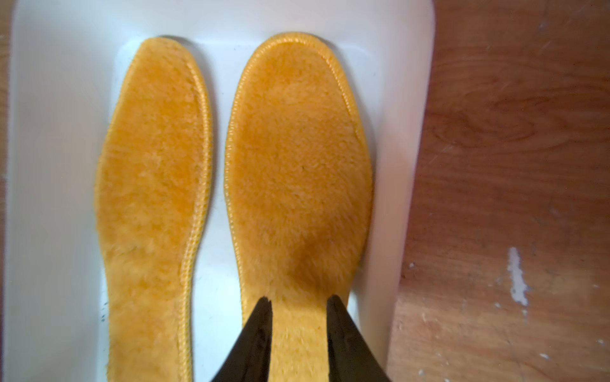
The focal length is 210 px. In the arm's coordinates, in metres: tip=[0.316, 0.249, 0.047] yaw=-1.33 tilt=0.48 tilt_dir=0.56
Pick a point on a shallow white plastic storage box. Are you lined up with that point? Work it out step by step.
Shallow white plastic storage box: at (75, 43)
Going straight down, the gripper lands at: (305, 287)
Gap right in the image ~ -0.129 m
Gap up in the image ~ 0.124 m
Image right, in the arm's axes = (cos(yaw), sin(yaw)) = (cos(-1.33), sin(-1.33)) = (0.238, -0.971)
Image up, in the arm's axes = (-sin(yaw), cos(yaw)) = (0.971, 0.238)
Move = gap right * image right + gap up * image up = -0.129 * (0.238, -0.971) + 0.124 * (0.971, 0.238) = (0.090, 0.155) m
Goal = tip + move = (0.316, 0.249) + (0.090, 0.155) = (0.406, 0.404) m
Distance to move = sqrt(0.090**2 + 0.155**2) = 0.179 m
Lined up (within 0.02 m)? 0.179 >= 0.02, so no
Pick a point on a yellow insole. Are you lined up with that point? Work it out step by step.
Yellow insole: at (299, 173)
Going straight down, the gripper lands at: (305, 287)
Gap right in the image ~ -0.003 m
Gap up in the image ~ 0.057 m
Image right, in the arm's axes = (cos(yaw), sin(yaw)) = (cos(-1.33), sin(-1.33)) = (0.238, -0.971)
Image up, in the arm's axes = (-sin(yaw), cos(yaw)) = (0.971, 0.238)
Move = gap right * image right + gap up * image up = -0.003 * (0.238, -0.971) + 0.057 * (0.971, 0.238) = (0.055, 0.016) m
Goal = tip + move = (0.316, 0.249) + (0.055, 0.016) = (0.371, 0.265) m
Distance to move = sqrt(0.055**2 + 0.016**2) = 0.057 m
Lined up (within 0.02 m)? 0.057 >= 0.02, so no
